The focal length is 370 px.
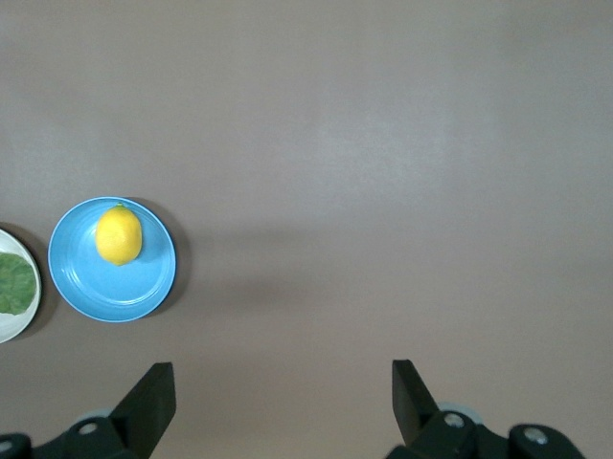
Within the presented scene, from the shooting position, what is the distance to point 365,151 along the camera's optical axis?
57.0 centimetres

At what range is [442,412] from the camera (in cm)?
11.2

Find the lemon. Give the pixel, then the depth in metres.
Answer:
[119, 235], 0.528 metres

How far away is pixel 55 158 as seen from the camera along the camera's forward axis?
57.8 centimetres

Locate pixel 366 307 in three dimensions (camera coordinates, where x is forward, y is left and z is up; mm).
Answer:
(594, -92, -123)

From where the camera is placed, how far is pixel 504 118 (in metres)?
0.561

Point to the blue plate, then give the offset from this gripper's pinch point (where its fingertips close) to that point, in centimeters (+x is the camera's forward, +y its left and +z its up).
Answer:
(129, 287), offset (42.3, 27.4, -3.0)

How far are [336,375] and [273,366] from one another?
10.5 cm

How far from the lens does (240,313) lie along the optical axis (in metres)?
0.599

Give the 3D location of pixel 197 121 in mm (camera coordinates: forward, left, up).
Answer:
(569, 171, 168)

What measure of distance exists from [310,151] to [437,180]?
200 millimetres

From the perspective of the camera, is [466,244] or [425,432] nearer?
[425,432]

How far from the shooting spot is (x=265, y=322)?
60.0 cm

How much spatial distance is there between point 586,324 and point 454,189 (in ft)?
1.017

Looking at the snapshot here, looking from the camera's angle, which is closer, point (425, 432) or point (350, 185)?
point (425, 432)

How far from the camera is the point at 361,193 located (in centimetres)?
57.6

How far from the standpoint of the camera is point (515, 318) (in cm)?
59.2

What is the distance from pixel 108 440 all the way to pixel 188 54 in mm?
579

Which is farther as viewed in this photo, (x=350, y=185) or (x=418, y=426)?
(x=350, y=185)
